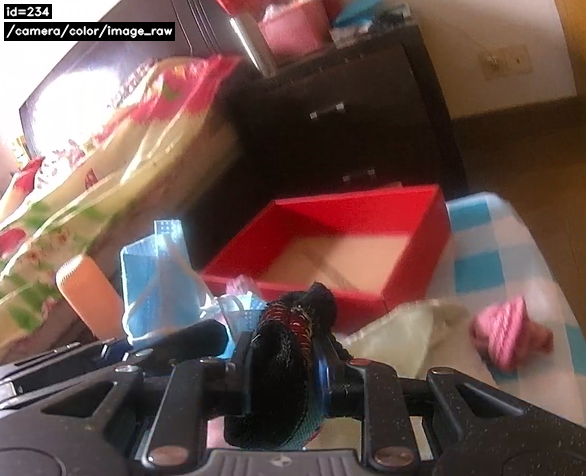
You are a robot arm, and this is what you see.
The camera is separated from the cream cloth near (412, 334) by 11.3 inches.
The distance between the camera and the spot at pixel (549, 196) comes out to 31.5 inches.
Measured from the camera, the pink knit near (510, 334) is 10.0 inches away.
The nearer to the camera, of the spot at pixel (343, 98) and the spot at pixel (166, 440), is the spot at pixel (166, 440).
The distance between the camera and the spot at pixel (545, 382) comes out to 9.7 inches.
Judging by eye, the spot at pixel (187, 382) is 3.2 inches from the camera.
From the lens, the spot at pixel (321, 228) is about 22.9 inches away.
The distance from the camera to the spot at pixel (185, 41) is 45.6 inches.
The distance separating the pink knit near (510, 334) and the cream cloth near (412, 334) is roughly 3.1 inches.
